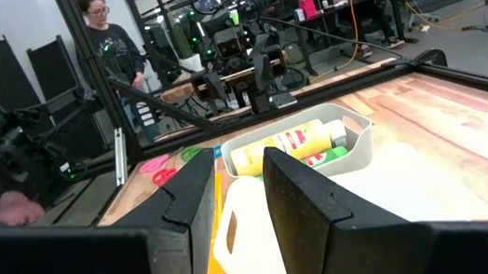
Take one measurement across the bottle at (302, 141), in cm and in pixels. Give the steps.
True size ≈ 16.3 cm
Edge pixels: (233, 165), (344, 128)
Apparent size = √((344 - 233)² + (165 - 128)²) = 117 px
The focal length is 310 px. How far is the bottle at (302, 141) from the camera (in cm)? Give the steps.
Distance = focal length × true size / apparent size = 310 × 16.3 / 117 = 43.2 cm
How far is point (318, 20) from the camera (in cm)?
355.7
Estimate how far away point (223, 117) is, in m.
0.823
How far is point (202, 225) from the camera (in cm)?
7.4
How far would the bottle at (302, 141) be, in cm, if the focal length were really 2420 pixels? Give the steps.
Distance = focal length × true size / apparent size = 2420 × 16.3 / 117 = 337.1 cm
